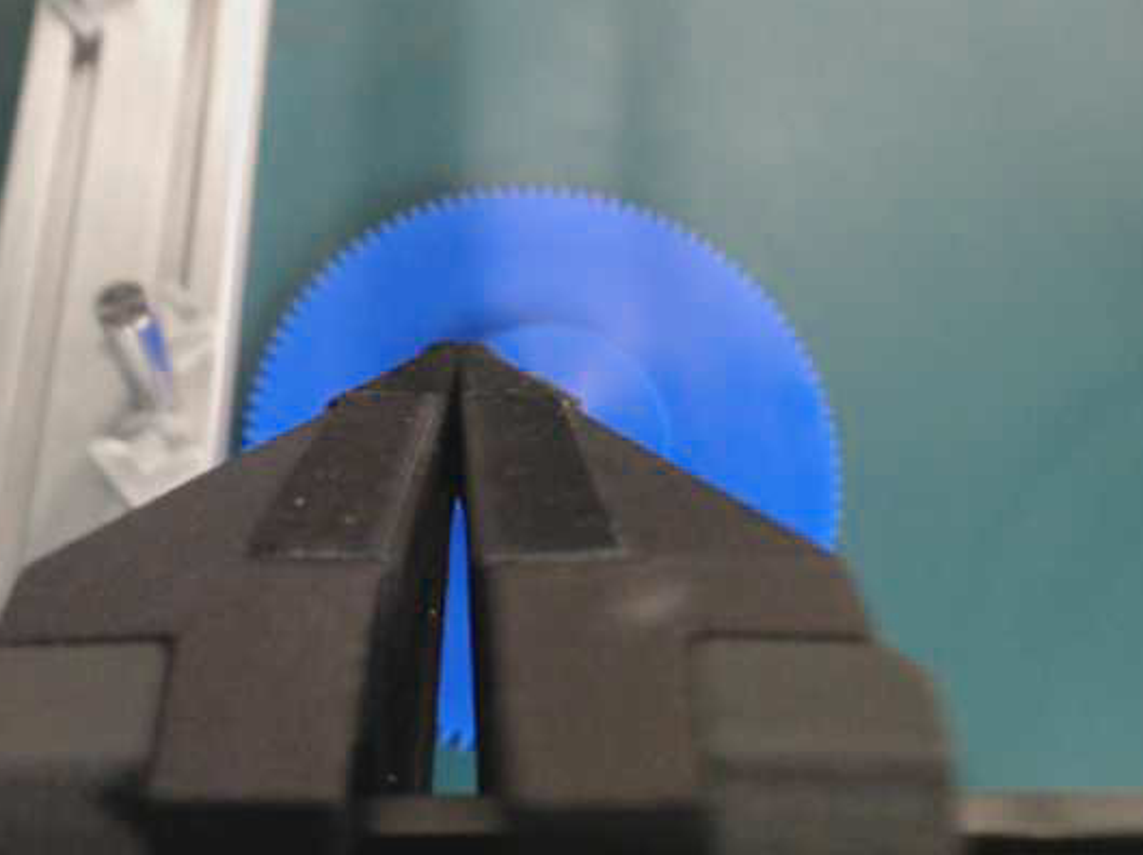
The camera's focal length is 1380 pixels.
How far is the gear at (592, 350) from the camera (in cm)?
36.5
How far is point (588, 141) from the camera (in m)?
0.399
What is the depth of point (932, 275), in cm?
39.0
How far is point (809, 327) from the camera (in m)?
0.378
